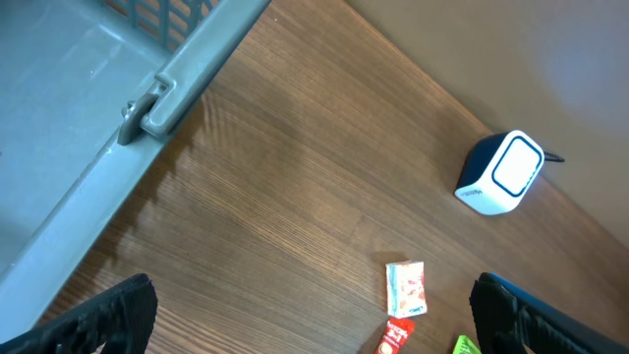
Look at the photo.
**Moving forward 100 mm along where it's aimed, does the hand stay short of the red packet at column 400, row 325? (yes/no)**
yes

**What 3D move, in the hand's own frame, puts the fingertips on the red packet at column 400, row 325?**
0.120 m right, 0.313 m down and 0.241 m forward

